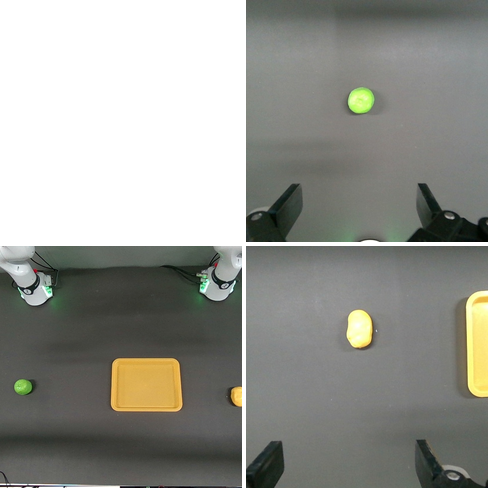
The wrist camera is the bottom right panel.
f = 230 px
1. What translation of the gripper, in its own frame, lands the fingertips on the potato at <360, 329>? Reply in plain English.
To touch the potato at <360, 329>, the robot must shift its gripper 0.0 cm to the right, 12.6 cm up and 40.1 cm forward.
